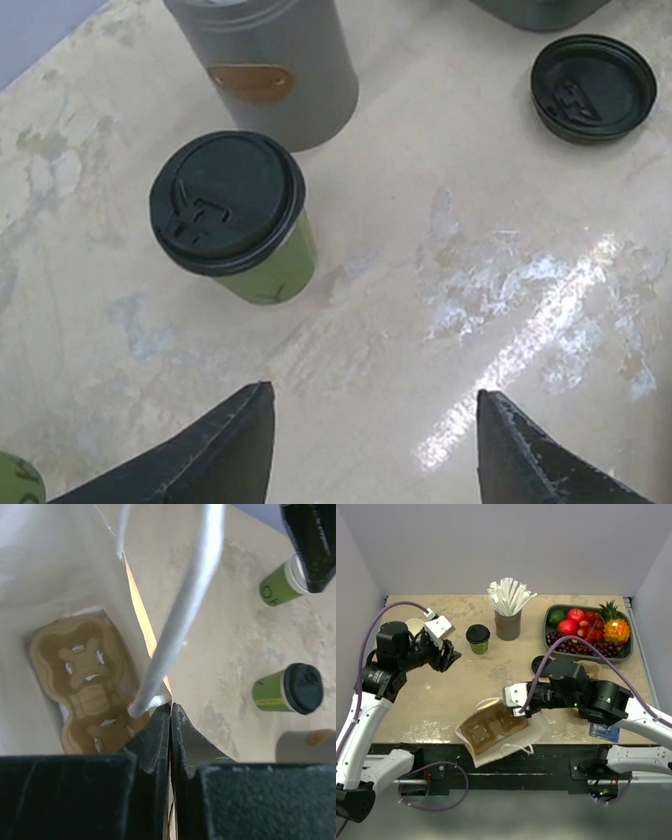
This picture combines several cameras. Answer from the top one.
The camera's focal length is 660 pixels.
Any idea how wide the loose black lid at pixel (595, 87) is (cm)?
9.2
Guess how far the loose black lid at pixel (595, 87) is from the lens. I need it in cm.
49.9
